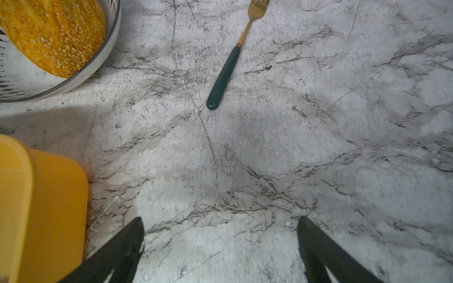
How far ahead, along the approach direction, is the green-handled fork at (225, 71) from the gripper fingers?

14.3 cm.

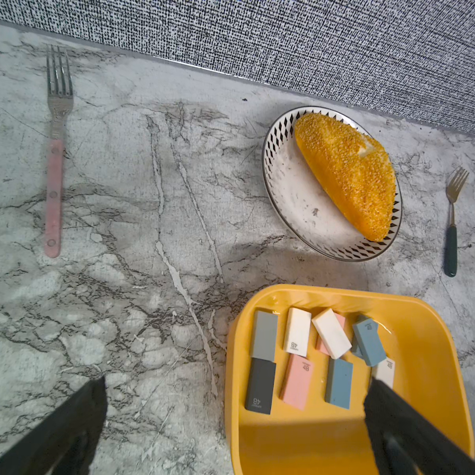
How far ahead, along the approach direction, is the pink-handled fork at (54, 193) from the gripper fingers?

18.3 cm.

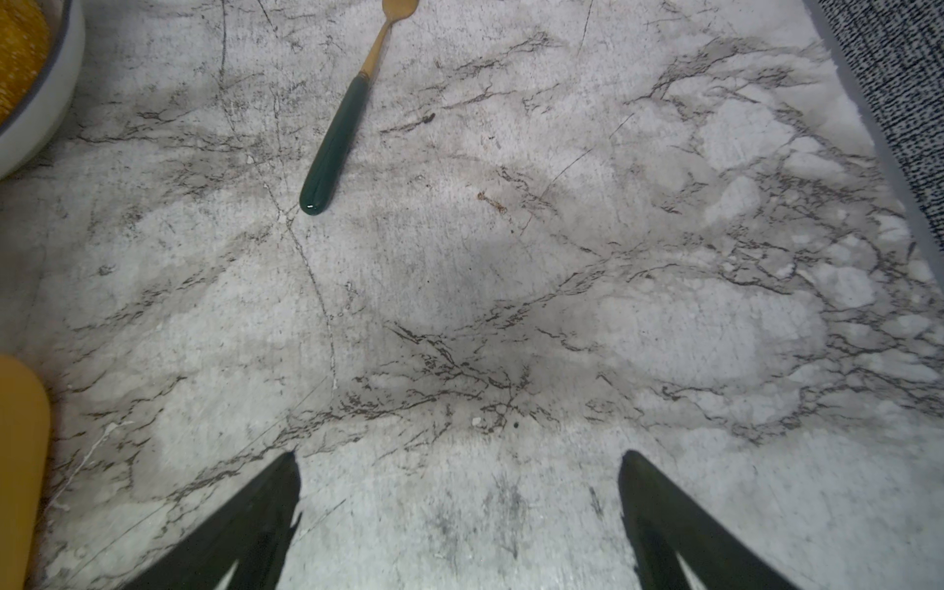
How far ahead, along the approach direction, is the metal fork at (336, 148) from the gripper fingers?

14.0 cm.

